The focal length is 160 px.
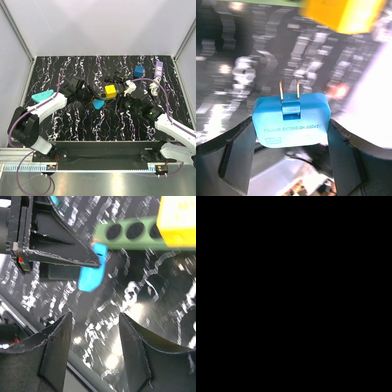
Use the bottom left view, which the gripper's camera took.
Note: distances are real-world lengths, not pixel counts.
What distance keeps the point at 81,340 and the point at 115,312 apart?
107 millimetres

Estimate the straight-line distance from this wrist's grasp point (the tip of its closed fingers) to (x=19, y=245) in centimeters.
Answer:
10.7

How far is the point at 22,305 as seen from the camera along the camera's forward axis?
506 mm

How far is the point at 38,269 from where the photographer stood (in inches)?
19.24

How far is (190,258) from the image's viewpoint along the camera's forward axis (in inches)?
10.43

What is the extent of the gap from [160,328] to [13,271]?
0.525m

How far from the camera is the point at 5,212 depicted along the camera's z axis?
187 mm

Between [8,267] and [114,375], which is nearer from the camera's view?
[114,375]

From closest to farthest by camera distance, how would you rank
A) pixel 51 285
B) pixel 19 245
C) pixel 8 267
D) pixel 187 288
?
pixel 19 245
pixel 187 288
pixel 51 285
pixel 8 267

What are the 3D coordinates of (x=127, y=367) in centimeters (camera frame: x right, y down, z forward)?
(2.0, 5.1, 10.9)

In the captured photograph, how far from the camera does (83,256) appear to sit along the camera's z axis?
0.190 m

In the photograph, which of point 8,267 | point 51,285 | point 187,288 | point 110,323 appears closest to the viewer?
point 187,288

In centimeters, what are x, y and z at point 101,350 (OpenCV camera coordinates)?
(0.7, 11.8, 33.1)

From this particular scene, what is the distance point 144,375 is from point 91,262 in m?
0.145

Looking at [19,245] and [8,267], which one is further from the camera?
[8,267]

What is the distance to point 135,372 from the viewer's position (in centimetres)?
8.6

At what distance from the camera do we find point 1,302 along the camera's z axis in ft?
1.884

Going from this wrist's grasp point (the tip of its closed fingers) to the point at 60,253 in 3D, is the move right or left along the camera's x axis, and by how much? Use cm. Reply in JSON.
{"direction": "left", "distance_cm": 4.0}

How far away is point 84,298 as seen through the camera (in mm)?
375

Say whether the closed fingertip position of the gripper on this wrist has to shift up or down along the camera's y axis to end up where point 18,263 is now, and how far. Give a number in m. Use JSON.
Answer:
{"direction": "up", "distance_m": 0.058}

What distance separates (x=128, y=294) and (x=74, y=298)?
14.1 centimetres

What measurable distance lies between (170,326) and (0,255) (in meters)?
0.676

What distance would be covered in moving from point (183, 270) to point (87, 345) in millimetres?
240

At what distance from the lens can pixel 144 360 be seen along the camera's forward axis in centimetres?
6.9

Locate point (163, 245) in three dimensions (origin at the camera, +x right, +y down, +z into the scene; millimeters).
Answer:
(111, -82, 269)

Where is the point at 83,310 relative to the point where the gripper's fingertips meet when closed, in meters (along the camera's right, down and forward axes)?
(-0.031, 0.018, 0.222)
